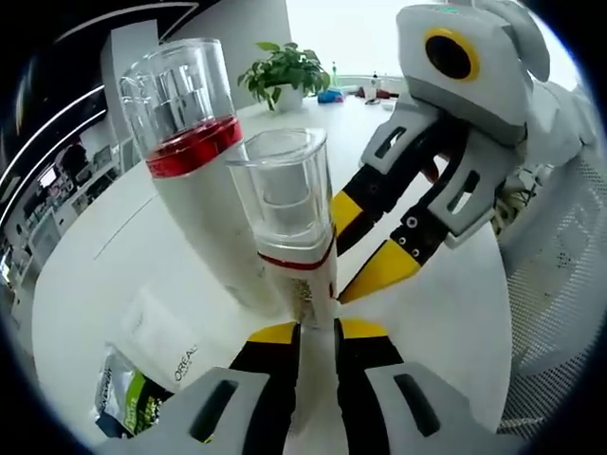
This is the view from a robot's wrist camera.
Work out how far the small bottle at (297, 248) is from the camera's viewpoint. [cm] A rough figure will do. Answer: 7
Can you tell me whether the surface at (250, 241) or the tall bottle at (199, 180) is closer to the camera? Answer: tall bottle at (199, 180)
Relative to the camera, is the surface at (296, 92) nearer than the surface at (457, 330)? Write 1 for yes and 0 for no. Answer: 0
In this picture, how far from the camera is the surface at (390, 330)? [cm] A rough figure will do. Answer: 12
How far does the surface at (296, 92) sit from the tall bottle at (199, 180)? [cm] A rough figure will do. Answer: 83
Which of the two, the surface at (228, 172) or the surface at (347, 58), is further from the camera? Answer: surface at (347, 58)
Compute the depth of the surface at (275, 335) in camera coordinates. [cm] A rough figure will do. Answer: 9
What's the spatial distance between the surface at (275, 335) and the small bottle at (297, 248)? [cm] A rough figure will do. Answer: 5
